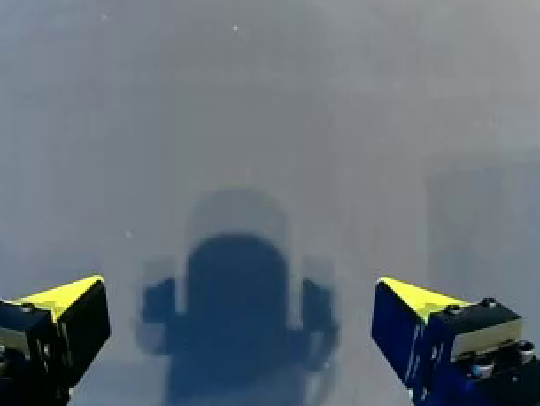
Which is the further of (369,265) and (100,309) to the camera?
(369,265)

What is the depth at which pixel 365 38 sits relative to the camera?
10.47 inches

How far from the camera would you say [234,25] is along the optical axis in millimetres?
259

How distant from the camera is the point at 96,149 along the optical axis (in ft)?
0.807

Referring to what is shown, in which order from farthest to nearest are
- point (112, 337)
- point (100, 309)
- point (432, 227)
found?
point (432, 227), point (112, 337), point (100, 309)

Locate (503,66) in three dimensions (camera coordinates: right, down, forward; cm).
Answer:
(21.7, -11.4, 27.5)

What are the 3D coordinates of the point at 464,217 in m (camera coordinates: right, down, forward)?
(0.152, 0.015, 0.263)

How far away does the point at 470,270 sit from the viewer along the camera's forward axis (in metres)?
0.261

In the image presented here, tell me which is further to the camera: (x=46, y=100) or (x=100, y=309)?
(x=46, y=100)

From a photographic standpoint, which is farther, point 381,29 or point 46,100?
point 381,29

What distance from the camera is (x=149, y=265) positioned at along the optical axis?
24.4cm

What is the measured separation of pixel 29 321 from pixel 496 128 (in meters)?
0.330

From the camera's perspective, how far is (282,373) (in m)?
0.247

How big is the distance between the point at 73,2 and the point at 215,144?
180 mm

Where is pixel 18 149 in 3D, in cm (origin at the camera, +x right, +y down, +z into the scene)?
(-19.5, -3.5, 24.1)

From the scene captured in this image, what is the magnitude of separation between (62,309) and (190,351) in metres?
0.176

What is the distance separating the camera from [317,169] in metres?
0.257

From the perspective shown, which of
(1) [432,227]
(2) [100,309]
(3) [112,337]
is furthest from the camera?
(1) [432,227]

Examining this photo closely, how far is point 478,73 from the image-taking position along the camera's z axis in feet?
0.893

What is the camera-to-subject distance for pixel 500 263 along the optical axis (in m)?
0.264

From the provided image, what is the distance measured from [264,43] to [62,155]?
0.570ft

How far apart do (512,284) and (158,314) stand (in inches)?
11.07

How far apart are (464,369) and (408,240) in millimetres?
197
